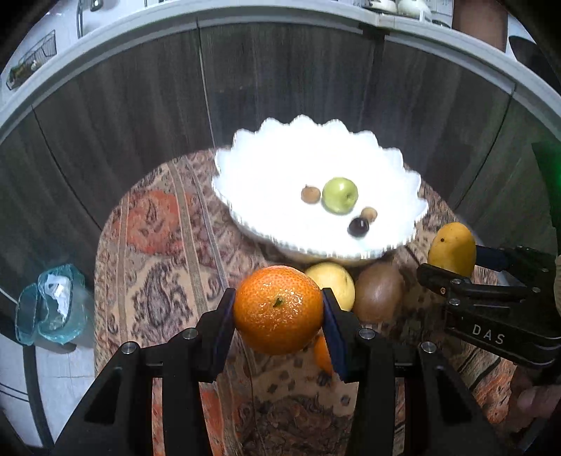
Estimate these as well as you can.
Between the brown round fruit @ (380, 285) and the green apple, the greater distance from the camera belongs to the green apple.
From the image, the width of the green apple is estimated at 0.046m.
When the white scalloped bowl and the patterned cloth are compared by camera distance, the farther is the white scalloped bowl.
